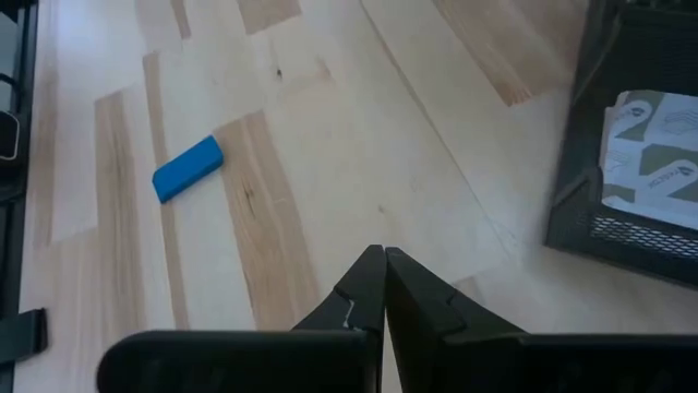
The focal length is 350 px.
Can you tell if the point at 113,234 is closer to the camera than the white patterned packet near 654,153?
Options: No | Yes
-> No
What depth would a depth sensor at the camera report for the point at 231,155?
Options: 46.9 centimeters | 11.3 centimeters | 23.0 centimeters
-> 23.0 centimeters
the point at 101,35 vs the point at 662,305, which is further away
Options: the point at 101,35 | the point at 662,305
-> the point at 101,35
Give me the range from the camera to the point at 648,222.
Options: 15.0 centimeters | 8.9 centimeters
-> 15.0 centimeters
Depth reading at the point at 409,146?
Options: 20.9 centimeters | 44.4 centimeters
-> 20.9 centimeters
Guess how far the point at 654,110 is from the lens.
Options: 46.0 centimeters | 10.2 centimeters | 27.9 centimeters | 16.9 centimeters
-> 16.9 centimeters
